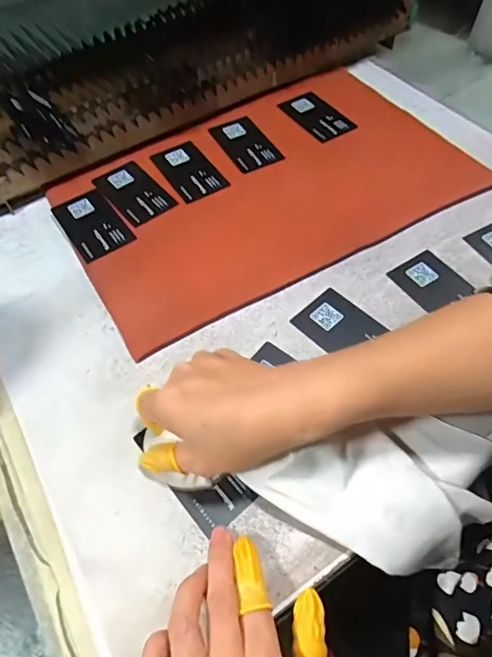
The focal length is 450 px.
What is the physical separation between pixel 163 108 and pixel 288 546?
430mm

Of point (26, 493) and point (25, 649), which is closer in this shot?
point (25, 649)

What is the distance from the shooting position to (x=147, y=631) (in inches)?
9.93

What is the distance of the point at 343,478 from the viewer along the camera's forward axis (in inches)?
10.88

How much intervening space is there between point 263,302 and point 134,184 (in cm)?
19.7

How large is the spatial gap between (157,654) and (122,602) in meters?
0.042

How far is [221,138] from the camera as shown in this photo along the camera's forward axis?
1.647 ft

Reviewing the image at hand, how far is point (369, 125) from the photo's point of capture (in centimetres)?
50.4

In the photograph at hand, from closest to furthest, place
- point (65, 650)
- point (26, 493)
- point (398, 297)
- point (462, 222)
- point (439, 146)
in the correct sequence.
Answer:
point (65, 650)
point (26, 493)
point (398, 297)
point (462, 222)
point (439, 146)

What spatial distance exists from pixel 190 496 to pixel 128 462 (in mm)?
49

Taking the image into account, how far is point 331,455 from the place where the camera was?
277mm

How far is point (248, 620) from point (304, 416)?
106 millimetres

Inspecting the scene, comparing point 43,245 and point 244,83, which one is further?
point 244,83

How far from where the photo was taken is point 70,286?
395 mm

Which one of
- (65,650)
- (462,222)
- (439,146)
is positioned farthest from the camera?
(439,146)

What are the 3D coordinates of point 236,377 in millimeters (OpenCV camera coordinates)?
(-6, 29, 265)

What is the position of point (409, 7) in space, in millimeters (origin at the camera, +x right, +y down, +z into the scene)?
(212, -416, 586)

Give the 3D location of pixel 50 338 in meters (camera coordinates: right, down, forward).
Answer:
(-0.160, 0.008, 0.369)

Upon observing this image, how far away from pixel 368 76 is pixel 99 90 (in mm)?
333

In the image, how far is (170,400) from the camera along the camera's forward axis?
0.260 m

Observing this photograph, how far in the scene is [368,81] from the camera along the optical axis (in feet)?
1.877

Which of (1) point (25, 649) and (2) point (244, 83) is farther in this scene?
(2) point (244, 83)

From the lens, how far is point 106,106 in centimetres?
48.3
